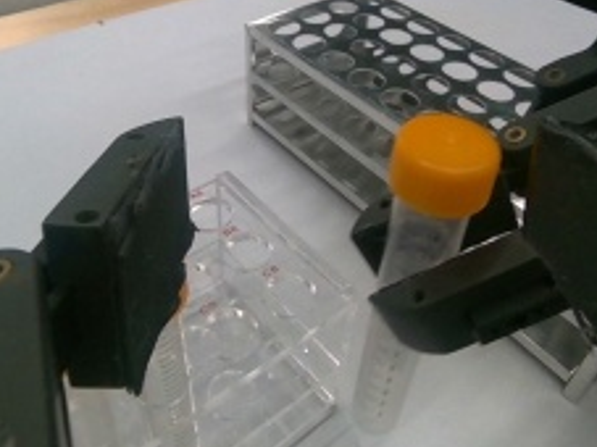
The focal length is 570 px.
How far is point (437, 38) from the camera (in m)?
0.33
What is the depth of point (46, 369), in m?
0.06
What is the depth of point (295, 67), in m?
0.33
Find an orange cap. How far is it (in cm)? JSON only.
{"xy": [445, 166], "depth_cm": 10.7}
